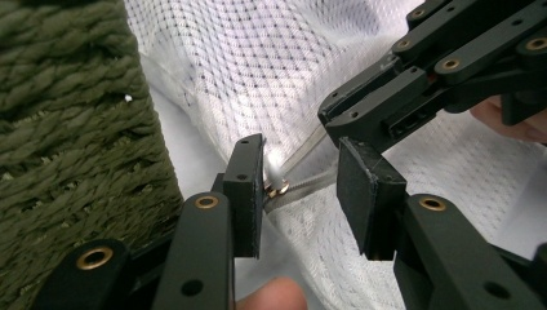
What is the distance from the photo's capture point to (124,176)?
3.24 inches

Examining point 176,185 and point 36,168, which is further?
point 176,185

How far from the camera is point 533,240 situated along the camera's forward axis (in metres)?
0.15

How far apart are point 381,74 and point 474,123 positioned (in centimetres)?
12.9

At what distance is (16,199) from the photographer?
0.210 feet

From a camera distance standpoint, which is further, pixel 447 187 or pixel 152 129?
pixel 447 187

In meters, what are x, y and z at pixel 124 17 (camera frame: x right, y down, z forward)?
(-0.030, -0.028, 0.056)

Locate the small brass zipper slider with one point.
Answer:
(280,190)

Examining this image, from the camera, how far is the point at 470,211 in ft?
0.52

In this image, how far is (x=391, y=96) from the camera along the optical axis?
97 mm

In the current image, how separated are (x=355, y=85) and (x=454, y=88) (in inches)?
1.40

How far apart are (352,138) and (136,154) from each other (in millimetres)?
68

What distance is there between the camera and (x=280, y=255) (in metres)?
0.13

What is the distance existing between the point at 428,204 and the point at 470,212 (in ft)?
0.39

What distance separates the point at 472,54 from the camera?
0.09 m

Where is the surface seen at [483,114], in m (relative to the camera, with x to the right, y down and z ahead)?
(0.118, -0.023, 0.156)

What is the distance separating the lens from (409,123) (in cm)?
10.2

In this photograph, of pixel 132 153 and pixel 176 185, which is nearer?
pixel 132 153
